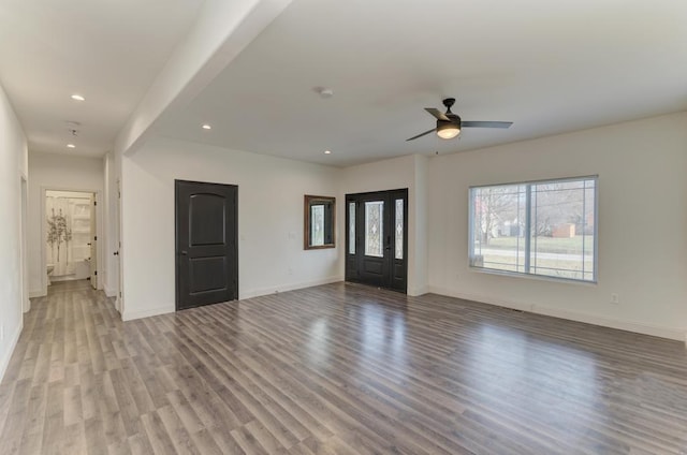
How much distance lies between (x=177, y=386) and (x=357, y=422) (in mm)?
1641

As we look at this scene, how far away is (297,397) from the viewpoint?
2594 millimetres

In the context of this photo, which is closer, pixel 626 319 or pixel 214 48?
pixel 214 48

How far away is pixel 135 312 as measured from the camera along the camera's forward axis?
469cm

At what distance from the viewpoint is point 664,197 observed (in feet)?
13.0

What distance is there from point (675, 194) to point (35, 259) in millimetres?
10357

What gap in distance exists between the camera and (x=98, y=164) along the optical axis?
6.90 metres

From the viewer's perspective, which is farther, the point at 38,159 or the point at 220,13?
the point at 38,159

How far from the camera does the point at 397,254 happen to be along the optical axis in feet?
21.6

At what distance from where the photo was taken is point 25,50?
2.57m

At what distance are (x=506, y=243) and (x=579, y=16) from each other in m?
4.05

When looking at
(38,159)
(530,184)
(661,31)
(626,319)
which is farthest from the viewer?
(38,159)

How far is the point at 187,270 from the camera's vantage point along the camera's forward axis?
5227mm

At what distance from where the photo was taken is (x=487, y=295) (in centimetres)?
561

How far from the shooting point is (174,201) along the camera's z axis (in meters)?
5.11

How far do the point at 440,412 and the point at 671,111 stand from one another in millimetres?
4555

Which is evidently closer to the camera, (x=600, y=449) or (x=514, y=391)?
(x=600, y=449)

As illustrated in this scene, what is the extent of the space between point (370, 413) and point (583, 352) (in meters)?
2.72

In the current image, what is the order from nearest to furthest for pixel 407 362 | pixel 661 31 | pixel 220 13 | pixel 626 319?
pixel 220 13 < pixel 661 31 < pixel 407 362 < pixel 626 319

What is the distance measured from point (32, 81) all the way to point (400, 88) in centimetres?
371

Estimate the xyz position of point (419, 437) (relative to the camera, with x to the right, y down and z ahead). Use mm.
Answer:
(517, 1433, 2121)

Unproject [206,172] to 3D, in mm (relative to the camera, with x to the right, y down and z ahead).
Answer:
(-2401, -970, 5449)

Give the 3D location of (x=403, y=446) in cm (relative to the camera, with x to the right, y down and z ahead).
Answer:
(39, 143, 203)
